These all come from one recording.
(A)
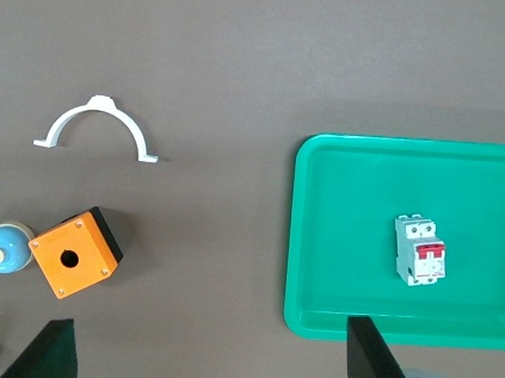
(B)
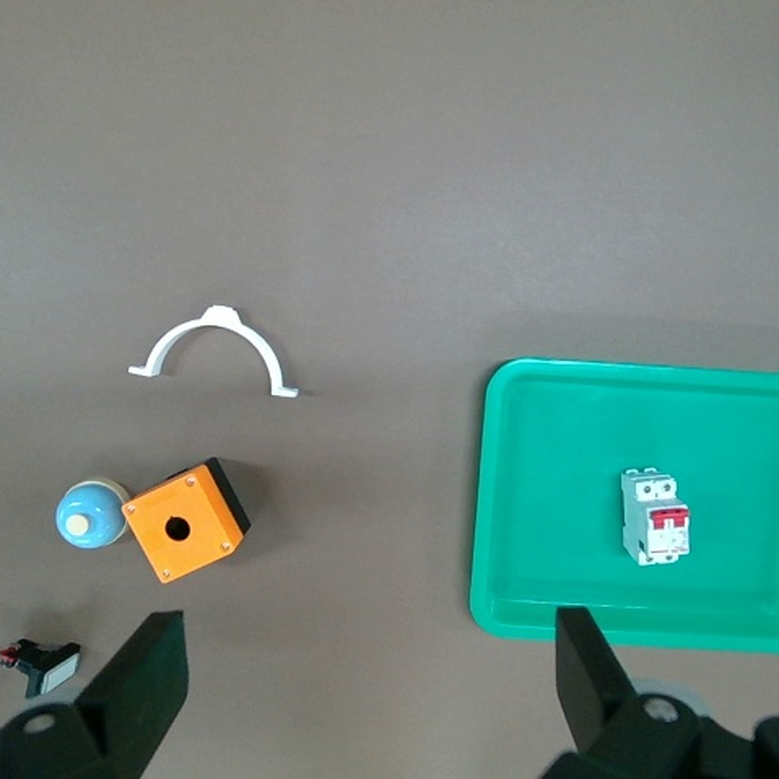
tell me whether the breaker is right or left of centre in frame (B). right
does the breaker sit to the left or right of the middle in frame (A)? right
